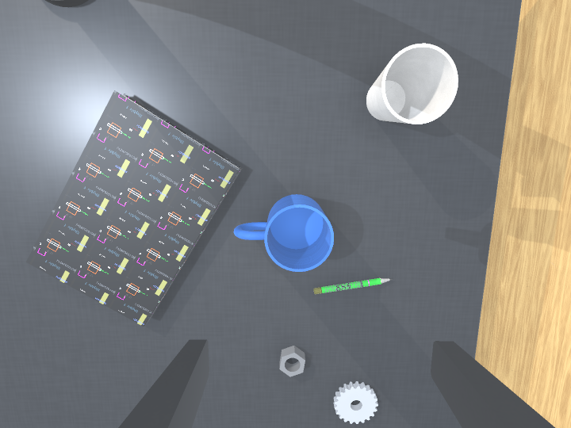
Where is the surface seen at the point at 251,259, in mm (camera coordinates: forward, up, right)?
(435, -59, -44)

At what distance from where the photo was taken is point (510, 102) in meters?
0.89

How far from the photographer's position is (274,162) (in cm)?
41.1

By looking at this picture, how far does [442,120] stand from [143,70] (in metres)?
0.36

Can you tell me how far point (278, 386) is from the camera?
1.550ft

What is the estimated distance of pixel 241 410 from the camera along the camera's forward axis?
480 millimetres

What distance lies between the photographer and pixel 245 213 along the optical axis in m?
0.42

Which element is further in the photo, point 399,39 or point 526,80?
point 526,80

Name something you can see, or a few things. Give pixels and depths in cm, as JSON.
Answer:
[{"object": "cup", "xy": [414, 85], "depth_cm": 36.7}, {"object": "mug", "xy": [293, 233], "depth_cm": 42.5}, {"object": "nut", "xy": [292, 367], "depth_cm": 45.8}, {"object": "pen", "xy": [350, 285], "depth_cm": 43.5}, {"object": "book", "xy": [132, 209], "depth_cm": 39.7}, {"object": "gear", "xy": [358, 409], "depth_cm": 47.0}]

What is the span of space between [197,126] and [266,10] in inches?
6.00

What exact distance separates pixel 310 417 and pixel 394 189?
34.5 centimetres

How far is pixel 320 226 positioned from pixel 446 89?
0.20 metres

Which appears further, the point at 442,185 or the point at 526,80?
the point at 526,80

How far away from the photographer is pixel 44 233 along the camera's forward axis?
0.40 m

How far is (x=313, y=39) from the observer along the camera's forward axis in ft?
1.26

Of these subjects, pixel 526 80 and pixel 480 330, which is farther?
pixel 480 330

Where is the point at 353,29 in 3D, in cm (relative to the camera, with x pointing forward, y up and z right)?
(38.2, 21.1, 7.8)

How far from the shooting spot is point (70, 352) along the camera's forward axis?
0.46 m
